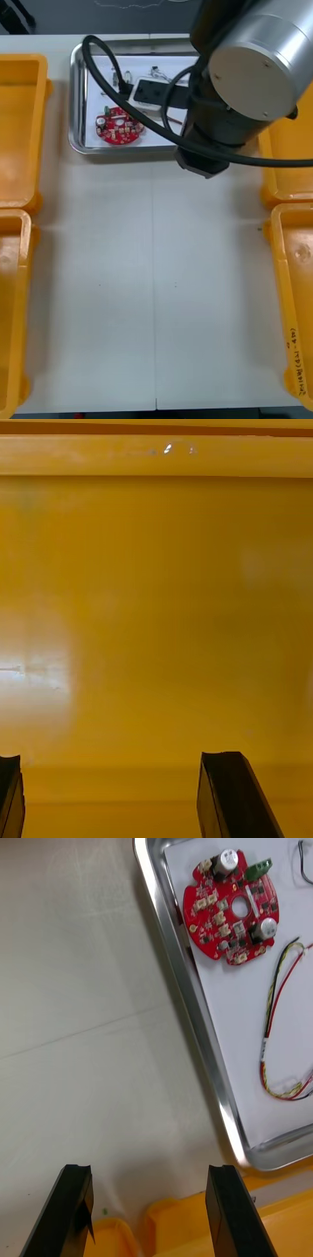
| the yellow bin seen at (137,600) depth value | 24.5 cm |
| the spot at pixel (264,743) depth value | 31.9 cm |
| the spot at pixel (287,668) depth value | 28.4 cm |
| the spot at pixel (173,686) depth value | 28.2 cm |
